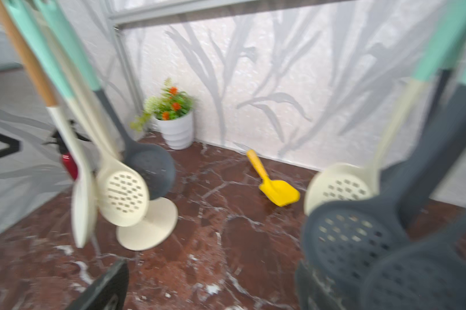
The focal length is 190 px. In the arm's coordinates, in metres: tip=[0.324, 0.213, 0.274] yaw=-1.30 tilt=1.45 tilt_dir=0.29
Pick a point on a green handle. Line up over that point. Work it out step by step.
Green handle: pixel (46, 4)
Spot straight below the gripper: below the picture
Gap right in the picture ≈ -0.162 m
Gap up in the picture ≈ 0.209 m
Picture right, in the arm's axes = (cos(yaw), sin(yaw)) = (cos(-1.30), sin(-1.30)) = (0.267, -0.964)
Picture up, in the arm's axes = (-sin(yaw), cos(yaw)) = (0.964, 0.267)
Move = gap right × picture right + gap up × picture up = -0.162 × (0.267, -0.964) + 0.209 × (0.964, 0.267) = (0.158, 0.212) m
New position = tip + move = (0.324, 0.213) + (0.158, 0.212) = (0.482, 0.425) m
Distance to move = √(0.158² + 0.212²) = 0.264 m
Lined up to begin with (within 0.02 m)? 0.264 ≥ 0.02, so no
